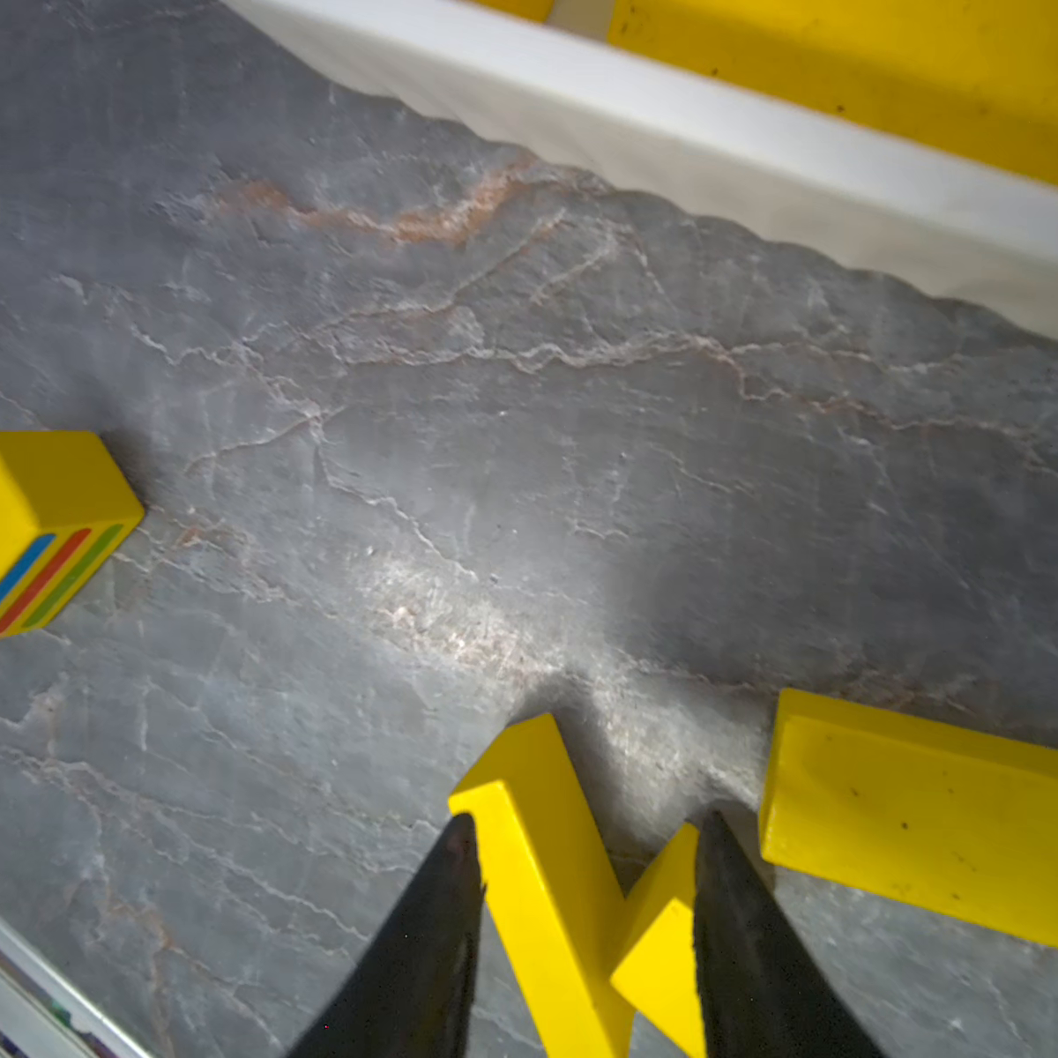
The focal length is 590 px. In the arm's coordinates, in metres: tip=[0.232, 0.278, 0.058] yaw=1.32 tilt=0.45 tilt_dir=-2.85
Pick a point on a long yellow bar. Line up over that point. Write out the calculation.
Long yellow bar: at (555, 878)
Going straight down, the gripper lands at: (630, 729)
Offset right in the image ≈ -0.011 m
Offset up in the image ≈ -0.019 m
Image right, in the arm's axes = (cos(yaw), sin(yaw)) = (cos(1.32), sin(1.32)) = (0.248, 0.969)
Image up, in the arm's axes = (-sin(yaw), cos(yaw)) = (-0.969, 0.248)
Move = offset right × image right + offset up × image up = -0.011 × (0.248, 0.969) + (-0.019) × (-0.969, 0.248) = (0.016, -0.015) m
Goal = tip + move = (0.232, 0.278) + (0.016, -0.015) = (0.248, 0.263) m
Length of the move = √(0.016² + (-0.015)²) = 0.022 m
Lined up before moving (within 0.02 m)? 0.022 ≥ 0.02, so no
